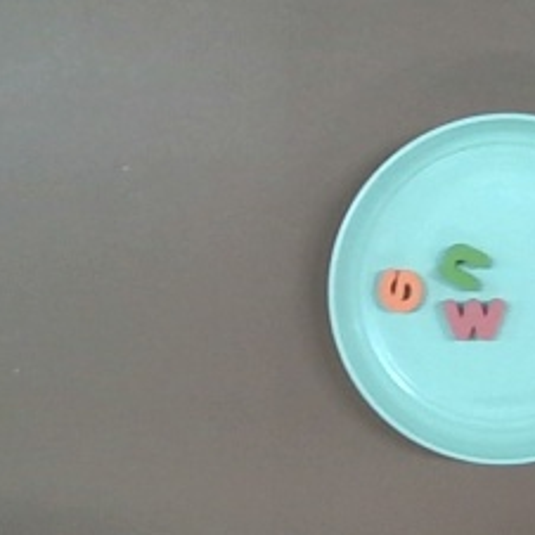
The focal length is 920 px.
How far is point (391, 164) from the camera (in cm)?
50.2
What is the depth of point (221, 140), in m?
0.528
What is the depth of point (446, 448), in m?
0.535
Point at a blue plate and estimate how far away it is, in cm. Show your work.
Position in the image: (531, 192)
Edges: (506, 114), (506, 462)
Size in the image = 462 - 114 = 348 px
Actual size ≈ 19.7 cm
Depth = focal length × actual size / size in the image = 920 × 19.7 / 348 = 52.1 cm
